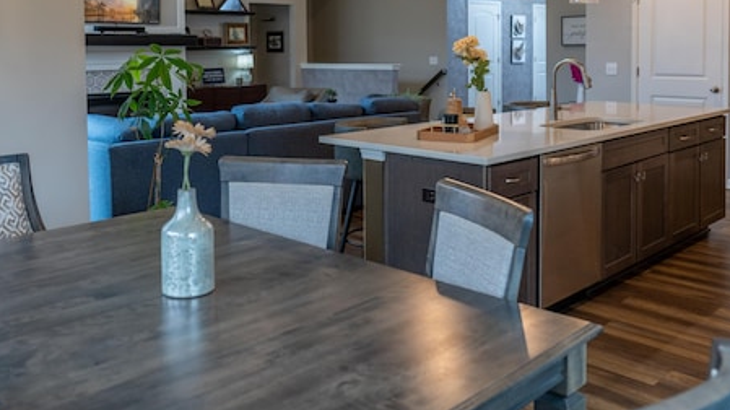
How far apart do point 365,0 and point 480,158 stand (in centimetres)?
873

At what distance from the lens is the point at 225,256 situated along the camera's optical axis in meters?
2.12

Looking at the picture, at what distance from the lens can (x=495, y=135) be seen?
156 inches

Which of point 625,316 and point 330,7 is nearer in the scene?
point 625,316

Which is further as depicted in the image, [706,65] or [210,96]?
[210,96]

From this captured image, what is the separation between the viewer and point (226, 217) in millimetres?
2550

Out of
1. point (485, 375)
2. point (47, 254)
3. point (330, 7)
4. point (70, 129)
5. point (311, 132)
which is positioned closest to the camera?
point (485, 375)

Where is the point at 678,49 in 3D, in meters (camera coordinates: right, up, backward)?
(3.02, 1.50, -7.53)

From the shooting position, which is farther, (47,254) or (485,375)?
(47,254)

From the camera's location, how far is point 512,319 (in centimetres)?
163

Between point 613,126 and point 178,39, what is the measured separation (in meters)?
5.80

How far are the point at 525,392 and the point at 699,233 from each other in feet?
14.7

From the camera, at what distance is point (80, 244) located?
2248 millimetres

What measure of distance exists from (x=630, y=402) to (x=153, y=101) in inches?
115

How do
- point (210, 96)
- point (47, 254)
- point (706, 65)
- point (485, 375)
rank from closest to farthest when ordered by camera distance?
1. point (485, 375)
2. point (47, 254)
3. point (706, 65)
4. point (210, 96)

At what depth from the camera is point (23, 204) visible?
104 inches

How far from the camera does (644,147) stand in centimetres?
441

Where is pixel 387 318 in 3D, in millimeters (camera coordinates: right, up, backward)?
(47, -232, -1636)

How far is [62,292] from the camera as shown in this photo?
1821 mm

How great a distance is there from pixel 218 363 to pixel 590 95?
25.1 feet

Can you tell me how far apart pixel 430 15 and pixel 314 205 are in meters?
8.79

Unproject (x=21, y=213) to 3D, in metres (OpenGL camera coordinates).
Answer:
(-1.13, -0.03, -2.63)

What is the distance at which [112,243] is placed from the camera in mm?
2271
